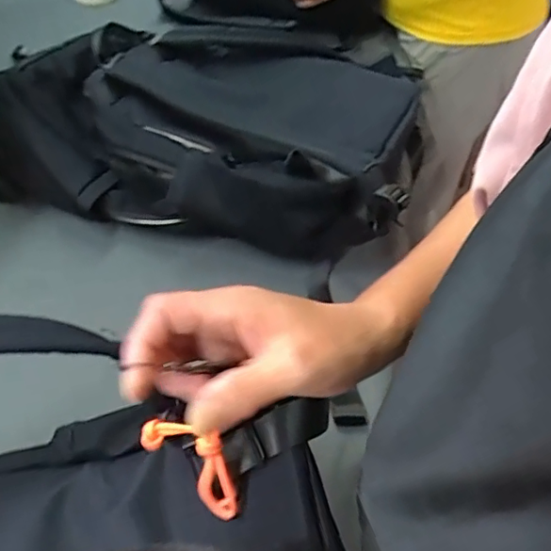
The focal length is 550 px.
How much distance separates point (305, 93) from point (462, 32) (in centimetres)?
42.5

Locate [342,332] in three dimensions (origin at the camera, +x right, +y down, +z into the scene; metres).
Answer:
(0.031, 0.027, 0.263)

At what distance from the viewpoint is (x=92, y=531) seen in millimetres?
332

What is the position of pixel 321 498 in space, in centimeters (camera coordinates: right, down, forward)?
(2.6, 12.9, 31.6)

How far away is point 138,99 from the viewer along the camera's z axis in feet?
2.099

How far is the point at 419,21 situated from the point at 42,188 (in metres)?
0.671

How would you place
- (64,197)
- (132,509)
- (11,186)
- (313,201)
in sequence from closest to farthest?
(132,509)
(313,201)
(64,197)
(11,186)

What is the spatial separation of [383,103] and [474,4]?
0.395m

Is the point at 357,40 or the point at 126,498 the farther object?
the point at 357,40

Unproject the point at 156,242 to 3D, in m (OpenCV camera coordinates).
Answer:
(-0.130, -0.036, 0.602)

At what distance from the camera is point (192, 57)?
725 millimetres

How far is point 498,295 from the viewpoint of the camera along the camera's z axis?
19.2 cm

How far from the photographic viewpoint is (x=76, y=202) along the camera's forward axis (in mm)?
605

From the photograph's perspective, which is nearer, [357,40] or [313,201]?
[313,201]

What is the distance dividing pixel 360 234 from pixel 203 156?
178 mm

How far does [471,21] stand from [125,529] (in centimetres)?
93.1

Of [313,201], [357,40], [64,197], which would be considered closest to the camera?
[313,201]

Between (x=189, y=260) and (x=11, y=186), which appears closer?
(x=189, y=260)

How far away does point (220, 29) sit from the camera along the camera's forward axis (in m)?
0.759

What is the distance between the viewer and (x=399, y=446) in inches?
7.96

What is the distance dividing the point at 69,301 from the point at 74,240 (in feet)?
0.239

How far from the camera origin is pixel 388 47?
102.4cm

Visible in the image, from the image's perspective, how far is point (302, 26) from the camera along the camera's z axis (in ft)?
3.265
